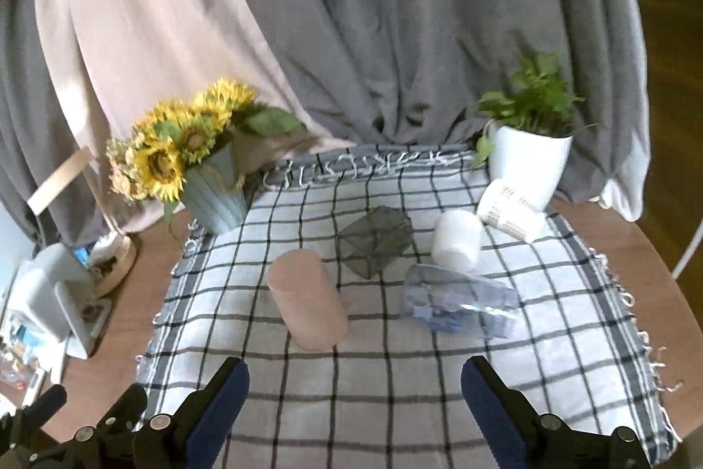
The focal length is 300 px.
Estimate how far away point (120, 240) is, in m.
0.56
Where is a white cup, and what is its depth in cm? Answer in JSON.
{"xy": [456, 240], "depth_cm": 35.2}
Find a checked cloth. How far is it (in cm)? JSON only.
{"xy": [399, 431], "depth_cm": 26.9}
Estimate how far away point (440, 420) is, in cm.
26.9
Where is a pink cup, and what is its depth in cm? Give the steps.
Position in the image: (307, 299)
Opposite edges: (280, 314), (336, 288)
Size in pixels = sqrt((336 - 280)^2 + (314 - 288)^2) = 62 px
Physical size: about 6.4 cm
Depth = focal length * physical size / size in pixels = 300 * 6.4 / 62 = 31.0 cm
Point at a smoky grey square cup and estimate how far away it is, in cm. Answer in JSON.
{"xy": [375, 240], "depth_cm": 44.8}
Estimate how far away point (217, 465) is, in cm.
26.2
